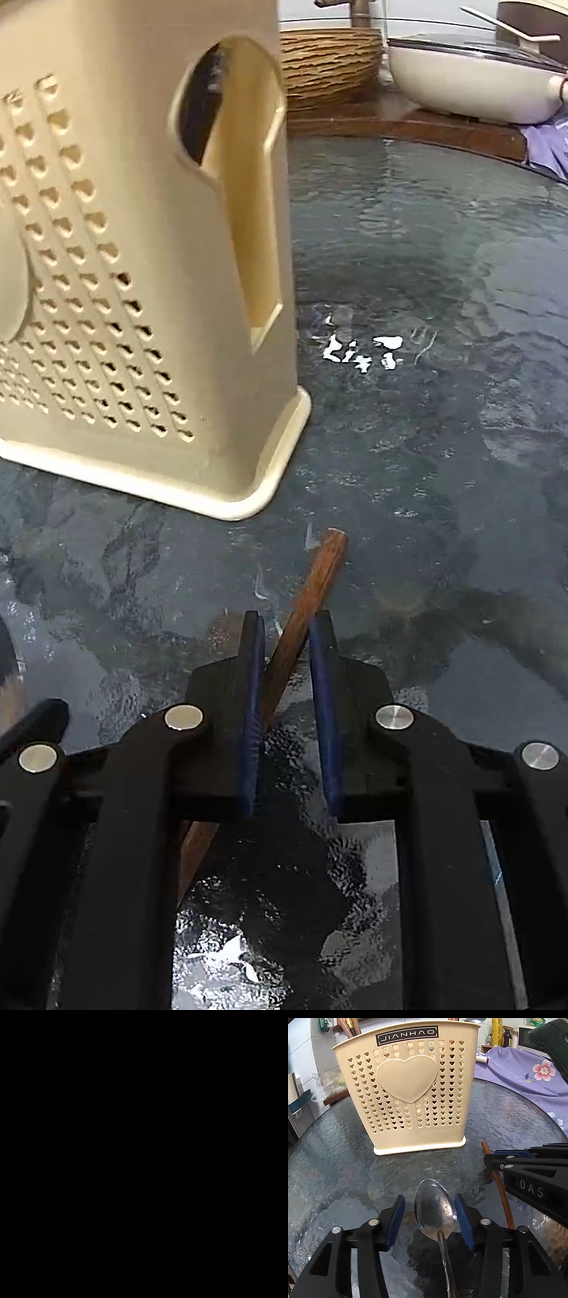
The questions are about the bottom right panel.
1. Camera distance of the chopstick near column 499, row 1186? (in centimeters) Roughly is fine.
13 cm, roughly.
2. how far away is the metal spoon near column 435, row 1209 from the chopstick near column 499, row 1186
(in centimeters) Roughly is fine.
Around 8 cm.
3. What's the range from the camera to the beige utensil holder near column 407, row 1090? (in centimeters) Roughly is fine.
It's 12 cm away.
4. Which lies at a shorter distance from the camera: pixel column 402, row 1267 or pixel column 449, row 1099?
Pixel column 402, row 1267 is nearer the lens.
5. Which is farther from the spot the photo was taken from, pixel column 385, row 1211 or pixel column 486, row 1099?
It would be pixel column 486, row 1099.
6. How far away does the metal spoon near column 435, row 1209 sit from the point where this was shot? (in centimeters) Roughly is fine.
Close to 11 cm.
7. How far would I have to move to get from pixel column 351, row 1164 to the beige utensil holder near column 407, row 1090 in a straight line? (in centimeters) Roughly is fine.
Straight line: 14 cm.
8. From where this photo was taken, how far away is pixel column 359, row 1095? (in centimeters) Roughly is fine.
Looks like 11 cm.
